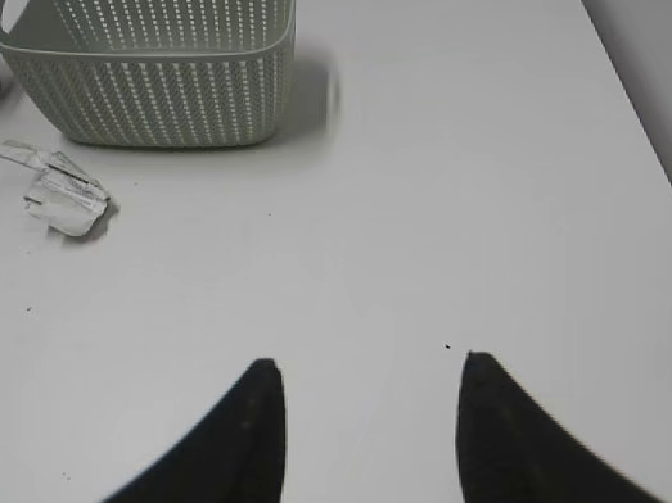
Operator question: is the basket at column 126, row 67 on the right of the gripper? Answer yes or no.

no

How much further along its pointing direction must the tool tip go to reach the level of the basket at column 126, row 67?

approx. 34.5cm

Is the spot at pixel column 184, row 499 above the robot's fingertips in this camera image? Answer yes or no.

no

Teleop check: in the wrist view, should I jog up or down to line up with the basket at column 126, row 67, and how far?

up by 2.4cm

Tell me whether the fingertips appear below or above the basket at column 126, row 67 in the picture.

below

